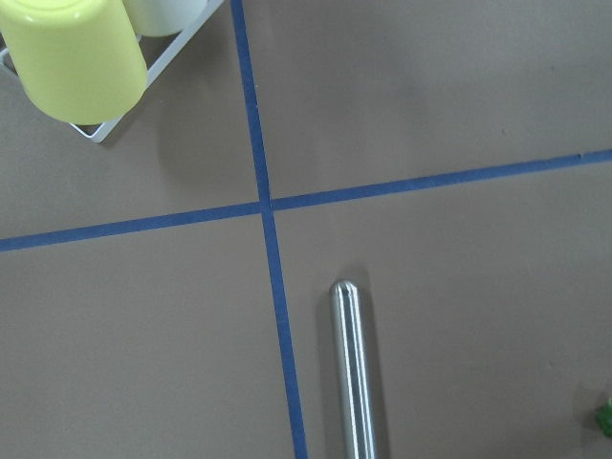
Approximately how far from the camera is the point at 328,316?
0.352m

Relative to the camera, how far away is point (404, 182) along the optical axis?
364 mm

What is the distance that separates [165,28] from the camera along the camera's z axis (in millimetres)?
299

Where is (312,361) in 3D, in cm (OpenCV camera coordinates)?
(0.4, 10.1, 34.7)

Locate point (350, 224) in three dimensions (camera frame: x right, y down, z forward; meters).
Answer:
(0.036, -0.006, 0.360)

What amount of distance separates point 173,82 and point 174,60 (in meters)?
0.019

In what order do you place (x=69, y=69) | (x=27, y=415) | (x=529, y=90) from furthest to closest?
(x=529, y=90), (x=27, y=415), (x=69, y=69)

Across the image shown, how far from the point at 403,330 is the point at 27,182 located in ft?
1.062

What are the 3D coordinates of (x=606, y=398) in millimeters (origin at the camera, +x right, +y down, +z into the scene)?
(237, 131, 349)

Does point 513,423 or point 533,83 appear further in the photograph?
point 533,83

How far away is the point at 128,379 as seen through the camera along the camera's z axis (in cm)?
34.3

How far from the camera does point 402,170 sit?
365 mm

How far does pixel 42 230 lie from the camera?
35.4 cm

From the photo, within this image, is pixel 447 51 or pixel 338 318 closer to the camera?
pixel 338 318

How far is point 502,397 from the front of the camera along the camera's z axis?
0.348 metres

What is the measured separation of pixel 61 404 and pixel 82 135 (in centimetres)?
21.3

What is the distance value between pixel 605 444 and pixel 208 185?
0.375 metres

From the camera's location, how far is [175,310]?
1.147ft

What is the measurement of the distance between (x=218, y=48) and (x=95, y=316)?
0.239 metres

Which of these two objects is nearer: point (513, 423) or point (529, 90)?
point (513, 423)

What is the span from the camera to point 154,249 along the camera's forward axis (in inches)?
13.94

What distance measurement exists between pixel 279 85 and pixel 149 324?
220 mm

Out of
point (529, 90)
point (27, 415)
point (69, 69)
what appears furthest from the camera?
point (529, 90)
